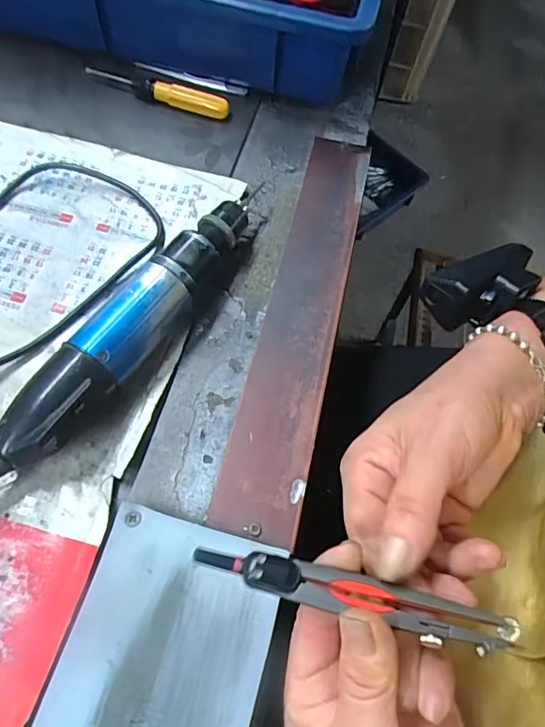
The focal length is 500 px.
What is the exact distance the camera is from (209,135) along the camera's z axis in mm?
419

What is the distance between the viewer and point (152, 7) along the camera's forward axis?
394mm

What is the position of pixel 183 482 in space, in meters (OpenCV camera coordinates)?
(-0.051, 0.068, 0.286)

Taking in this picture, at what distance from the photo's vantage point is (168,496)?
281 millimetres

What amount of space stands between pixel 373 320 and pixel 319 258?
0.876 meters

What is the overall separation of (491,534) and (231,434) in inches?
6.91

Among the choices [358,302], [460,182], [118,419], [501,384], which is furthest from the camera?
[460,182]

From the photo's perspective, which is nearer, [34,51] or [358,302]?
[34,51]

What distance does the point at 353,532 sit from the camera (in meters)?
0.230

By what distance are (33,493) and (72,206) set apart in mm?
211

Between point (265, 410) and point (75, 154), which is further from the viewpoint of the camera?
point (75, 154)

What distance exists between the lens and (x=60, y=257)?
350mm

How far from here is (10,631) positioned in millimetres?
245

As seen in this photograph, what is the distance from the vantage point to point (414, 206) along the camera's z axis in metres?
1.250

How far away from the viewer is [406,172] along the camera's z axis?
1264mm

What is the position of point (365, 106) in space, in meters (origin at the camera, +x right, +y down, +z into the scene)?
(0.083, -0.228, 0.447)

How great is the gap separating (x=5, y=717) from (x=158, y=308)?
0.695ft

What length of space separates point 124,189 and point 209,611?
29.5 centimetres

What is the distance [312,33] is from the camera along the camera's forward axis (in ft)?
1.233

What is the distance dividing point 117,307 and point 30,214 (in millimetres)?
139

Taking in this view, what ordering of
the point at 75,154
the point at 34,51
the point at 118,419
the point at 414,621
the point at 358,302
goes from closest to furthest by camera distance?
1. the point at 414,621
2. the point at 118,419
3. the point at 75,154
4. the point at 34,51
5. the point at 358,302

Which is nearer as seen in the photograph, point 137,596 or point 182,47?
point 137,596

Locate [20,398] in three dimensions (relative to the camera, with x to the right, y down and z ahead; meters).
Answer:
(-0.132, 0.019, 0.263)
